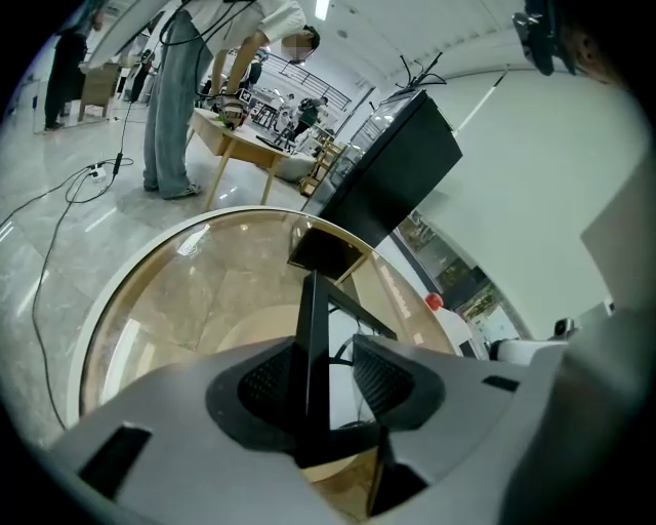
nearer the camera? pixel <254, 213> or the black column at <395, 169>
Pixel <254, 213>.
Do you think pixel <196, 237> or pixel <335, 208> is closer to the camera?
Pixel <196, 237>.
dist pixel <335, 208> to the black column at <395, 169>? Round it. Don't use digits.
Thirty-two centimetres.
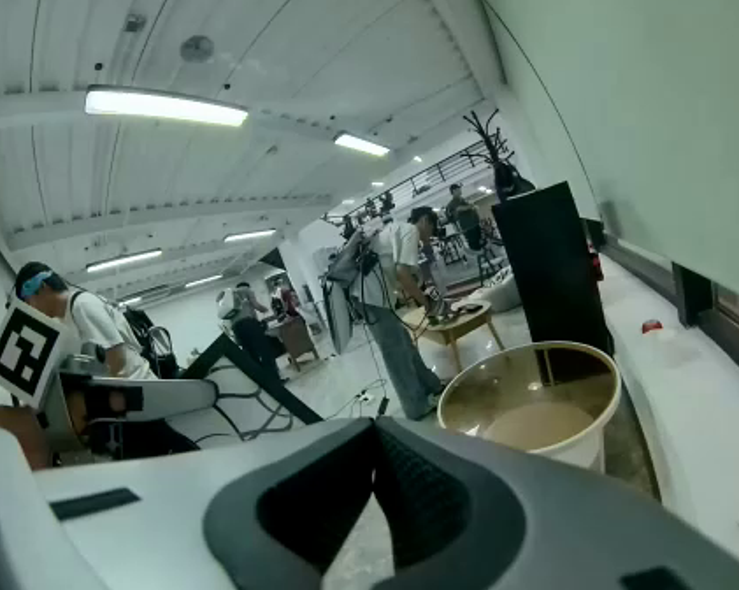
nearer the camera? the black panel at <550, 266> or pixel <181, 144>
The black panel at <550, 266>.
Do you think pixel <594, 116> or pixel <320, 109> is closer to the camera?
Pixel <594, 116>.
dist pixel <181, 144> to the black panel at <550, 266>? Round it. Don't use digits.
Three hundred twenty-one centimetres.
